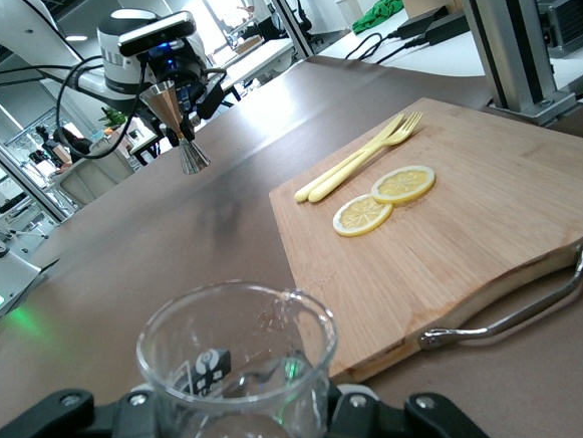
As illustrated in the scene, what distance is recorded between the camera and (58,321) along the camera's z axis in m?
0.63

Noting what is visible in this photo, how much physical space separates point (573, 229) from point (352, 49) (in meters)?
1.01

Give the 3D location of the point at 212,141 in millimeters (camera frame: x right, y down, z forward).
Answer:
(-235, -230, 1152)

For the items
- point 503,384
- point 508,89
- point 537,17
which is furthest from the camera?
point 508,89

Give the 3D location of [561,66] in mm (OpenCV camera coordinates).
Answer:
(294, -166, 425)

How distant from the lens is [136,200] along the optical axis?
1.07m

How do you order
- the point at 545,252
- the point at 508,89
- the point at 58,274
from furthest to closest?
1. the point at 58,274
2. the point at 508,89
3. the point at 545,252

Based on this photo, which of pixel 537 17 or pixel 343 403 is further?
pixel 537 17

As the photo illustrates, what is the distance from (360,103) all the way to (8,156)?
4.571ft

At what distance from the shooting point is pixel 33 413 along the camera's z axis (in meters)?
0.10

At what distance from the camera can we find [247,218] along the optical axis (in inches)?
21.40

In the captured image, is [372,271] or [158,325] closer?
[158,325]

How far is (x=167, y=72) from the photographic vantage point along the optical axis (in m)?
0.53

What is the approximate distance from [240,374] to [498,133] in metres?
0.31

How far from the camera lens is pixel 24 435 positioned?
0.289ft

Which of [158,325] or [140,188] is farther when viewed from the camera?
[140,188]

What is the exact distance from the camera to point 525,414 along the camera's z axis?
17.8cm

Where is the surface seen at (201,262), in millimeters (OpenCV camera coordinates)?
(-119, 58, 510)

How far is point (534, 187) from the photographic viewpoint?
0.875ft

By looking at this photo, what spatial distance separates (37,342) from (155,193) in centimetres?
48.8

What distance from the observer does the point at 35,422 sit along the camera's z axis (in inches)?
3.62

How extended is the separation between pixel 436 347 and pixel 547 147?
181mm

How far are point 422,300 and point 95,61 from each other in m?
0.64
